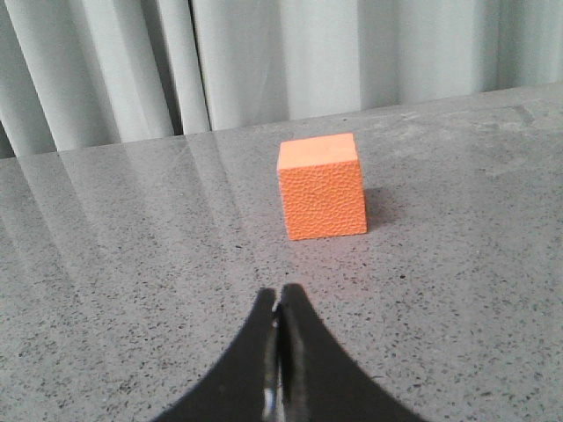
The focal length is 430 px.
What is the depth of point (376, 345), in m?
0.22
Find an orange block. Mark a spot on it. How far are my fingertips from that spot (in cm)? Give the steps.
Where the fingertips would meet: pixel (289, 319), depth ~ 11.7 cm
Orange block: pixel (319, 171), depth ~ 30.3 cm
Forward = object depth - fingertip depth = 30.3 - 11.7 = 18.6 cm
Right of the fingertips ~ 2.6 cm
Down from the fingertips ~ -5.2 cm
Total distance = sqrt(forward**2 + right**2 + down**2) = sqrt(18.6**2 + 2.6**2 + (-5.2)**2) = 19.5 cm
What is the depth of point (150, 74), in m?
0.64
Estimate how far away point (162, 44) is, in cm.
63.0
